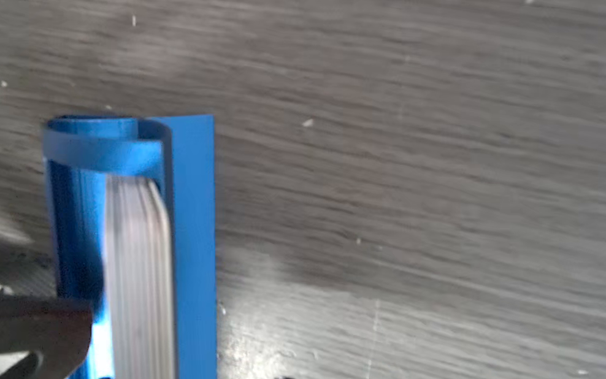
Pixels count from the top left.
Find the depth of the surface at (321, 148).
=> The camera is 114 mm from the surface at (321, 148).
camera to the surface at (398, 271) distance pls
=> It's about 123 mm away.
What depth would a depth sensor at the camera report for the surface at (578, 137)?
=> I'd estimate 116 mm.
Quick one: depth of the surface at (134, 56)?
=> That's 106 mm.
Checking: how far is the surface at (578, 137) from the surface at (245, 270)?
=> Approximately 88 mm.
depth from camera for the surface at (521, 230)
=> Approximately 121 mm.
